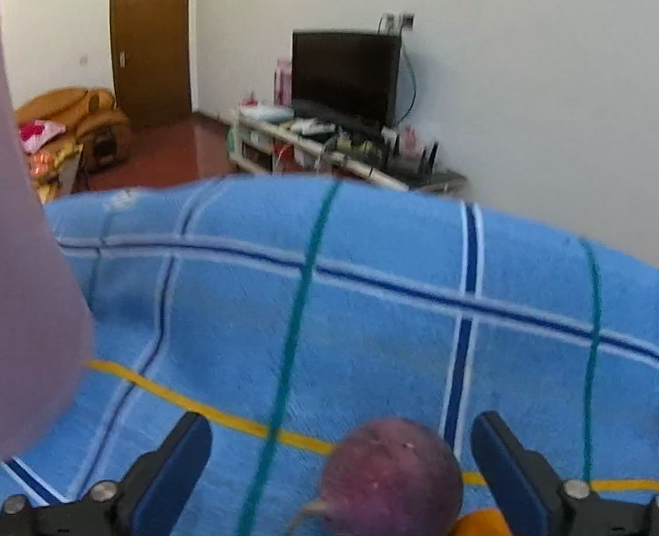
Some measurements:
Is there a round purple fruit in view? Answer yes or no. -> Yes
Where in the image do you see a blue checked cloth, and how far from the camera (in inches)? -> (380, 317), 7 inches
